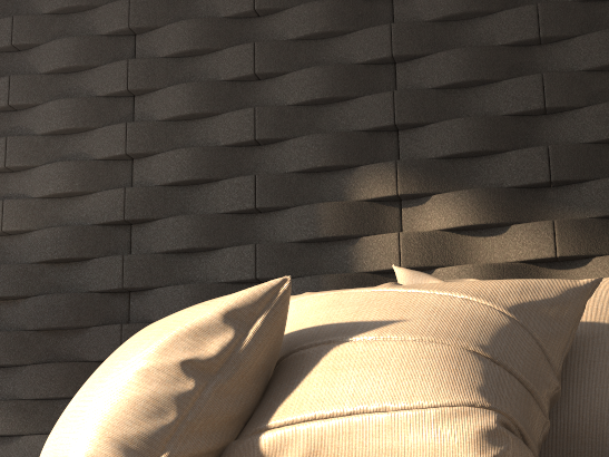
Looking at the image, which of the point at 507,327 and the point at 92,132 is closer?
the point at 507,327

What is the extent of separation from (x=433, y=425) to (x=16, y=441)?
5.75 ft

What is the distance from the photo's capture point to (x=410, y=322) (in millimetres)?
1571

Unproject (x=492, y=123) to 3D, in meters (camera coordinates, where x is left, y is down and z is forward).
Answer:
(-0.50, -0.28, 2.60)

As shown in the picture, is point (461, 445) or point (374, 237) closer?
point (461, 445)

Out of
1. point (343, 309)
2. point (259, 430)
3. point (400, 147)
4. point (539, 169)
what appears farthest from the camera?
point (400, 147)

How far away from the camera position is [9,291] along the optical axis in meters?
2.88

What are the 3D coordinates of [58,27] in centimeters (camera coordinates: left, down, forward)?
(77, -63, 308)

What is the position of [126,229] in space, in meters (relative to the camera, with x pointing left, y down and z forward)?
(0.52, 0.00, 2.87)

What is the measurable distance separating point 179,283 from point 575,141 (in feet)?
3.76

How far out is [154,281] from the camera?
2775mm

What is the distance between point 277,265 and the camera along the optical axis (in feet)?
8.78

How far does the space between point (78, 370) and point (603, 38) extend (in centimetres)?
169

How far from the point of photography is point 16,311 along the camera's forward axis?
114 inches

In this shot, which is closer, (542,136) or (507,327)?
(507,327)

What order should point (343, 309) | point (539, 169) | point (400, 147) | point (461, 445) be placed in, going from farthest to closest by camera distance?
1. point (400, 147)
2. point (539, 169)
3. point (343, 309)
4. point (461, 445)

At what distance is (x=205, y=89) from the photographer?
2.85 metres

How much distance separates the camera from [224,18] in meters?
2.91

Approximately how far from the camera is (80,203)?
9.57 ft

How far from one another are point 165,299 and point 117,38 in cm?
84

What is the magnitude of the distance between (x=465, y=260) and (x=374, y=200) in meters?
0.30

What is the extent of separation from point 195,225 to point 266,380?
3.95ft

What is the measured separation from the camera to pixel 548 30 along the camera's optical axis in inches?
103
